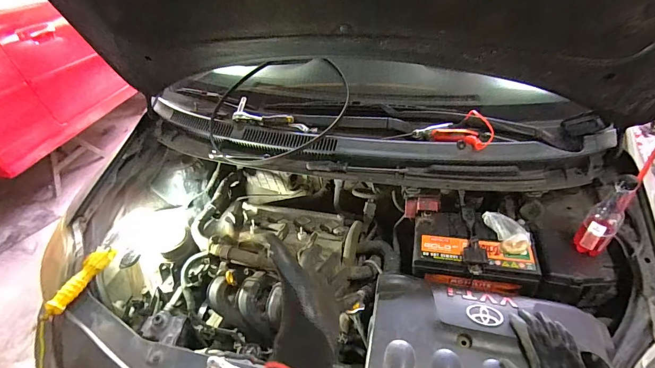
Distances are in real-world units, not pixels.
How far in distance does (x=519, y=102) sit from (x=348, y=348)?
75.8 centimetres

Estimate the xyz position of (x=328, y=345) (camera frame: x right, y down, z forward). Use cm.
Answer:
(0.1, 17.3, 37.3)

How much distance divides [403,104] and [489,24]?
268mm

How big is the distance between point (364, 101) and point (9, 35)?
1874mm

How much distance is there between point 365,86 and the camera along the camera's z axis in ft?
4.17

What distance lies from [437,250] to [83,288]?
2.649ft

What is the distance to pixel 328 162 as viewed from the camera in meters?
0.87

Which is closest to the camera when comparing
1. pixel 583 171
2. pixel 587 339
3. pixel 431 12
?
pixel 587 339

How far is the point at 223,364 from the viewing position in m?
0.63

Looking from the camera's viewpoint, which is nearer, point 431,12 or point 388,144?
point 431,12

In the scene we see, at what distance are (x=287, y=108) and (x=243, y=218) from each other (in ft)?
1.14

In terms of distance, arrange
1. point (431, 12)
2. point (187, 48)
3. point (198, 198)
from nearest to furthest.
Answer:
point (431, 12)
point (187, 48)
point (198, 198)

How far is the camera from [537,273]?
71.5cm

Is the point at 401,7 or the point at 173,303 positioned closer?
the point at 401,7

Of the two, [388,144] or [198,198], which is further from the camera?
[198,198]

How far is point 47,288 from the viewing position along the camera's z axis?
864 mm

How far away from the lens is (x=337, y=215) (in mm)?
1015

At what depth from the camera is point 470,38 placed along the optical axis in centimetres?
73.8

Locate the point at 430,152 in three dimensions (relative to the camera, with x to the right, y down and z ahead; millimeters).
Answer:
(250, -77, 846)

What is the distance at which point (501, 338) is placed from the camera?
0.62 meters

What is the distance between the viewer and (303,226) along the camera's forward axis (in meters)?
0.98

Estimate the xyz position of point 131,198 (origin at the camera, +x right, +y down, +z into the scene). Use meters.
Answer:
(-0.611, 0.044, 1.088)

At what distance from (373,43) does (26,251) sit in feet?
7.62
